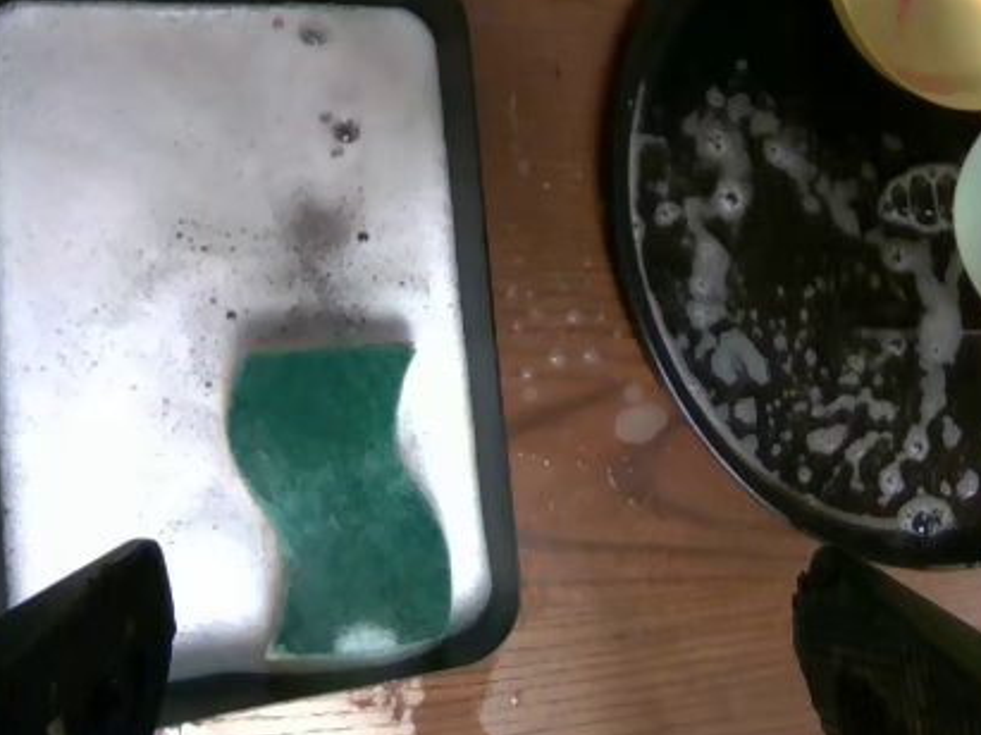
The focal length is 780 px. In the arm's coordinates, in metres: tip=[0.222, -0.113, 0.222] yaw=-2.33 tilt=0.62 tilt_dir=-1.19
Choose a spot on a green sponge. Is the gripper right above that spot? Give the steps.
Green sponge: at (318, 394)
Going straight down, the gripper lands at: (329, 451)
Gap right in the picture ~ -0.004 m
Gap up in the picture ~ 0.021 m
Picture right, in the arm's axes = (cos(yaw), sin(yaw)) = (cos(-2.33), sin(-2.33)) = (-0.688, -0.725)
Picture up, in the arm's axes = (-sin(yaw), cos(yaw)) = (0.725, -0.688)
Move = gap right * picture right + gap up * picture up = -0.004 * (-0.688, -0.725) + 0.021 * (0.725, -0.688) = (0.018, -0.012) m
New position = tip + move = (0.222, -0.113) + (0.018, -0.012) = (0.240, -0.125) m
Distance to move = sqrt(0.018**2 + (-0.012)**2) = 0.022 m
Lined up (within 0.02 m)? 0.022 >= 0.02, so no
